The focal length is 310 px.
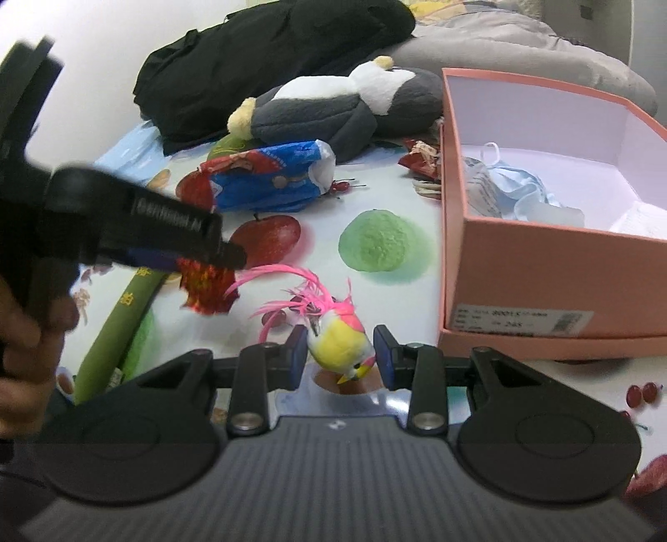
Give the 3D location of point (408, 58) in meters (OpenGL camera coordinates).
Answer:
(0.136, 0.389, -0.507)

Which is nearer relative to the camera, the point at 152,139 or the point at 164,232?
the point at 164,232

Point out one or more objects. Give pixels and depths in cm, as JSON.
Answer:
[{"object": "small yellow toy bird", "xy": [338, 348], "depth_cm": 13.3}, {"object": "grey cushion", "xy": [521, 49], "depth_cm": 47.0}, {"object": "blue face mask", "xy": [519, 196], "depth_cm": 27.8}, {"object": "salmon-pink open box", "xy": [541, 287], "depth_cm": 13.5}]

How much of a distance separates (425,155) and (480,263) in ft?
0.855

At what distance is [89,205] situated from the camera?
0.085m

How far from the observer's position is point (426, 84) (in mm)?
378

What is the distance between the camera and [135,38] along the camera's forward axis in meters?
1.102

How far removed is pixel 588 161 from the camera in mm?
346

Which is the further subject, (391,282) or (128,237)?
(391,282)

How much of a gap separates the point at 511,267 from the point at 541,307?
1.59 inches

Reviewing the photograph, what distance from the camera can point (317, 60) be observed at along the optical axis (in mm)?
490

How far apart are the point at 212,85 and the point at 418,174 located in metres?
0.449

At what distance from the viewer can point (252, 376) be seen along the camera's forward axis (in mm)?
76

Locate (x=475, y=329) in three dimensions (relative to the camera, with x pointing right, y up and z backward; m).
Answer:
(0.083, -0.044, -0.172)

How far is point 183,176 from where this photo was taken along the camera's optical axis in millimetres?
478

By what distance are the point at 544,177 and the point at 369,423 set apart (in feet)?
1.336

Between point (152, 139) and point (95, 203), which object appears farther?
point (152, 139)

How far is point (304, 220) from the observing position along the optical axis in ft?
1.116
